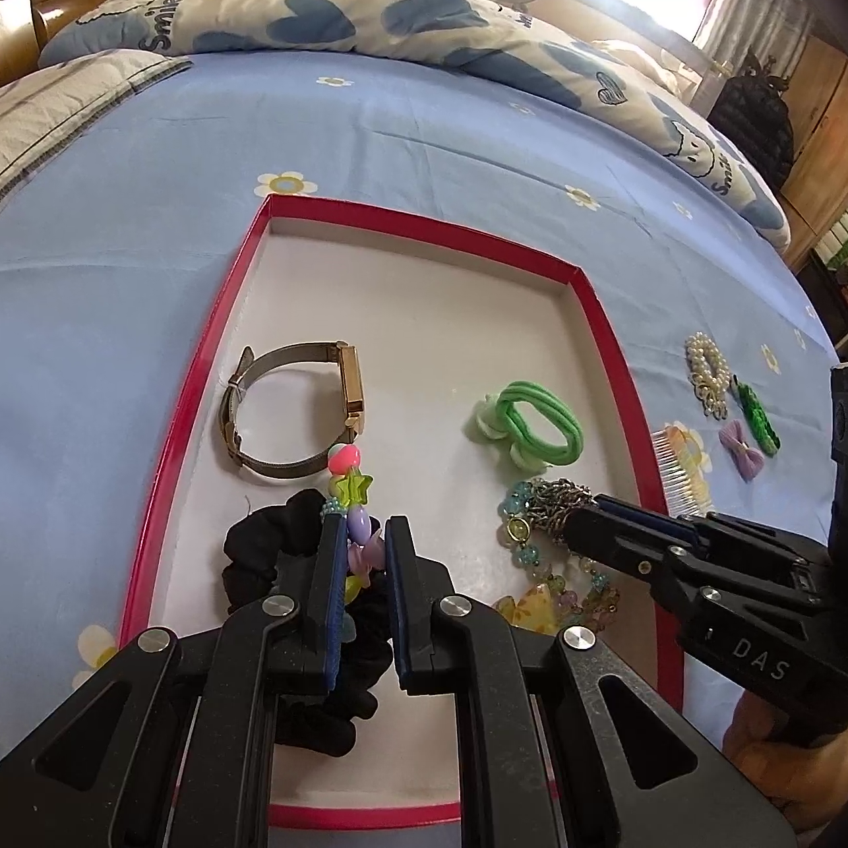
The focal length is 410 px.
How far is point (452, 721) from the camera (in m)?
0.119
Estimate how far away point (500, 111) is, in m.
0.451
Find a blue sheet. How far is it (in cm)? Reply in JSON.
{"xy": [14, 423], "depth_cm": 14.2}
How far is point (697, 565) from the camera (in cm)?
9.1
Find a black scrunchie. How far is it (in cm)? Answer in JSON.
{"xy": [289, 527], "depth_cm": 12.6}
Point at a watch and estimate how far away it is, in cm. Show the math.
Location: (307, 352)
Edge pixels: (218, 415), (363, 406)
Apparent size = √((363 − 218)² + (415 − 406)²) = 145 px
True size ≈ 5.8 cm
Depth = focal length × true size / apparent size = 410 × 5.8 / 145 = 16.4 cm
